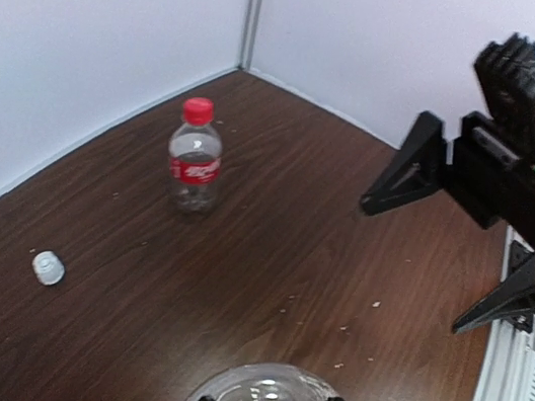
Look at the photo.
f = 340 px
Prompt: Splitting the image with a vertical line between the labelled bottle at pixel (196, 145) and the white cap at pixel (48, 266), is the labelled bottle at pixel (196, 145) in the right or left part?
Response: Right

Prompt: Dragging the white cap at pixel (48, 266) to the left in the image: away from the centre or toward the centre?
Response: Away from the centre

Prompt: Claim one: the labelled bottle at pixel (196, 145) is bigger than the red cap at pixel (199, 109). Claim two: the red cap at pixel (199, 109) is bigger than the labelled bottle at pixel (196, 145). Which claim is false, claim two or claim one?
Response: Claim two

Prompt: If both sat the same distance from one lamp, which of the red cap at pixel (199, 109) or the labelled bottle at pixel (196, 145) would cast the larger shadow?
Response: The labelled bottle

